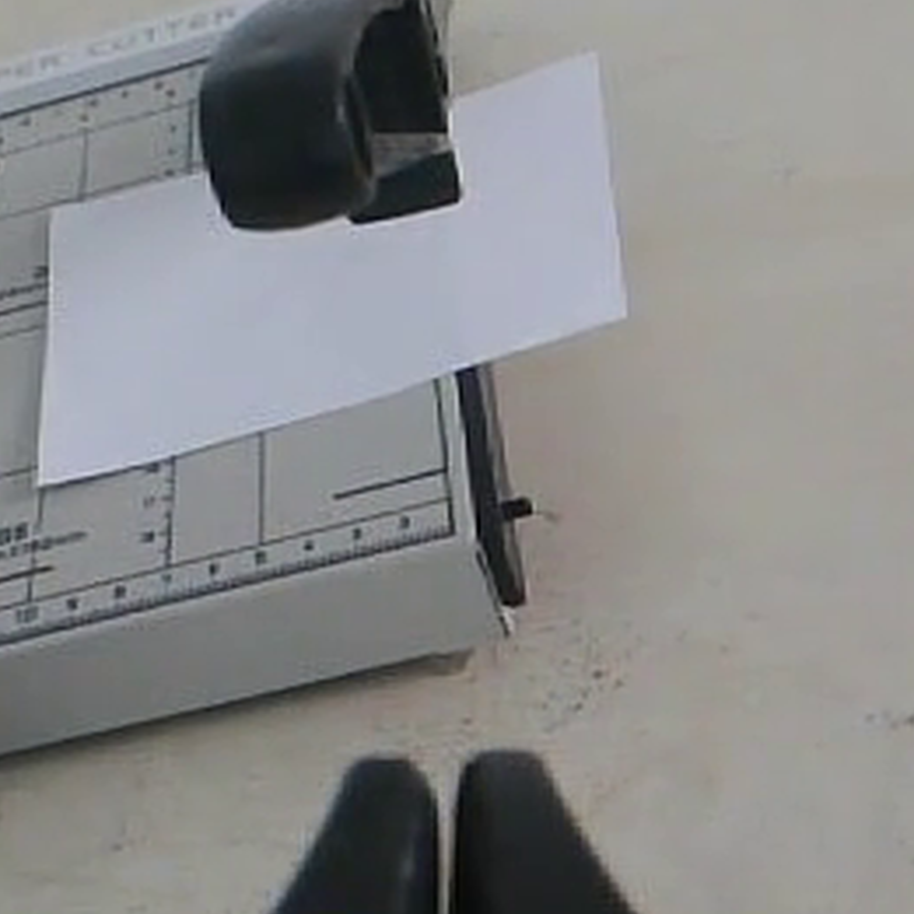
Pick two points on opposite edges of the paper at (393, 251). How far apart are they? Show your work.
Actual span ≈ 13.8 cm
Edges: (46, 352), (611, 189)
Apparent span = √((611 − 46)² + (352 − 189)²) = 588 px
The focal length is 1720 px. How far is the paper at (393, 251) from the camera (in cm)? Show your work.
Distance = focal length × actual span / apparent span = 1720 × 13.8 / 588 = 40.4 cm
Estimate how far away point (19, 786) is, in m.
0.368
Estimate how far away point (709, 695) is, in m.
0.337
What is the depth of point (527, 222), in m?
0.397
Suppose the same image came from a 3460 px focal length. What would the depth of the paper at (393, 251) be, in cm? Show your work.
Distance = focal length × actual span / apparent span = 3460 × 13.8 / 588 = 81.2 cm
